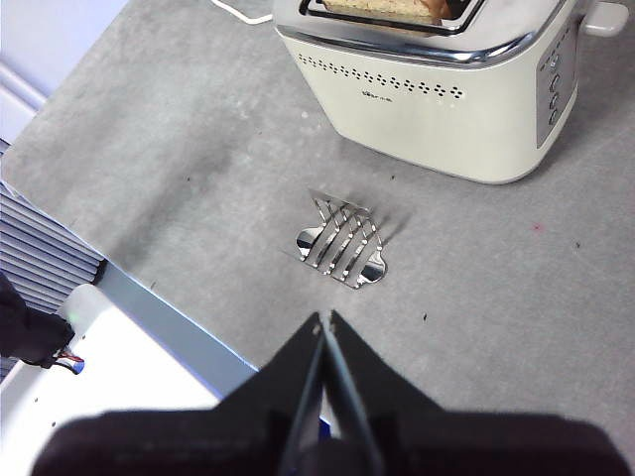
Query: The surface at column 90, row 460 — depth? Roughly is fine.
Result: approx. 2 in
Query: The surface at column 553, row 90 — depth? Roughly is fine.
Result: approx. 14 in
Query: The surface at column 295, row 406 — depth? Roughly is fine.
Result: approx. 3 in
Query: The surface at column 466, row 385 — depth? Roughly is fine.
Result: approx. 15 in
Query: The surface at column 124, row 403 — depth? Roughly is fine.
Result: approx. 21 in
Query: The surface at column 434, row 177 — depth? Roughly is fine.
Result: approx. 19 in
